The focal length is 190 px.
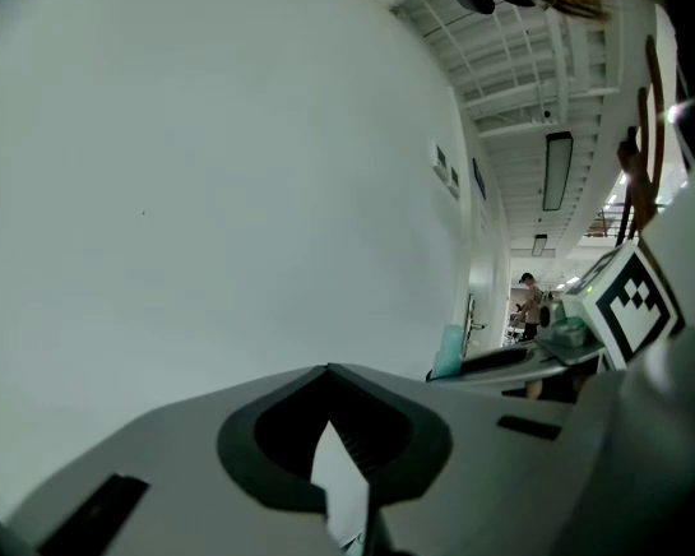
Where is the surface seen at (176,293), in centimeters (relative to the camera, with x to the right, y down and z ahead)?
(-13.9, 1.5, 12.3)

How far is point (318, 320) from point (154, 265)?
17.5cm

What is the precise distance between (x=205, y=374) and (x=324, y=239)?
0.191m

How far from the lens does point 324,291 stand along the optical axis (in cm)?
23.1

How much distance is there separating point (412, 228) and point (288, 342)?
1.031 ft

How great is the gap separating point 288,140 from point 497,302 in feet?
7.389

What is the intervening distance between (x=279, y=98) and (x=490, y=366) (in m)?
0.363

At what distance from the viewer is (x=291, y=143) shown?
184 millimetres

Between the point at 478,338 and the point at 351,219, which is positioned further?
the point at 478,338

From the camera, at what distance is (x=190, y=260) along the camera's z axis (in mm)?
129

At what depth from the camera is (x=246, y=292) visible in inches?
6.53

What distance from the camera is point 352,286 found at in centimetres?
26.3

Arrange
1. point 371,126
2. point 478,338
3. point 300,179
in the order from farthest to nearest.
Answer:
1. point 478,338
2. point 371,126
3. point 300,179

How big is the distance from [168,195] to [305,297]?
0.546 ft

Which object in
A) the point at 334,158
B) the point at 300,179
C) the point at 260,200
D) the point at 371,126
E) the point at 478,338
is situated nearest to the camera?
the point at 260,200

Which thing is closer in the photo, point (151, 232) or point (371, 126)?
point (151, 232)

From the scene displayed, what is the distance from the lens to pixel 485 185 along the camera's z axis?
1072 millimetres

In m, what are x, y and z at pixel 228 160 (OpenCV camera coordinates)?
(-0.109, -0.111, 0.142)

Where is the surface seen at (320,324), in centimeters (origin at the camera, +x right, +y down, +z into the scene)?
(-3.2, 5.7, 22.9)

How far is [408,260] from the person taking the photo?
14.50 inches

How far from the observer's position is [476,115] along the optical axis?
93.5 cm

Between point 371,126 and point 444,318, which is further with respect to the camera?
point 444,318

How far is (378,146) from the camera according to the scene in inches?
11.45
